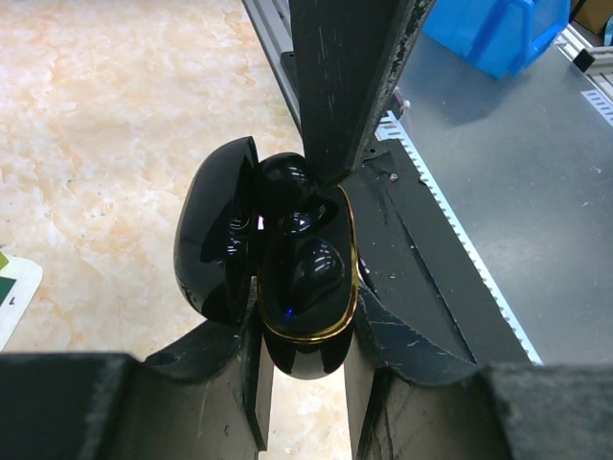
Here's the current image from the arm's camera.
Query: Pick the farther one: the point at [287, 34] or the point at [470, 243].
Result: point at [287, 34]
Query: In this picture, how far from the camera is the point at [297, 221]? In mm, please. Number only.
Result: 100
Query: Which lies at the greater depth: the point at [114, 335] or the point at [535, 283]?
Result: point at [535, 283]
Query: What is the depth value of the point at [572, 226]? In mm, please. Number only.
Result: 483
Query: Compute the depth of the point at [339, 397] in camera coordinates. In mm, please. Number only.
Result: 336
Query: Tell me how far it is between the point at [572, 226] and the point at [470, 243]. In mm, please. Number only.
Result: 145
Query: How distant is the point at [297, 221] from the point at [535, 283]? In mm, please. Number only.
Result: 413
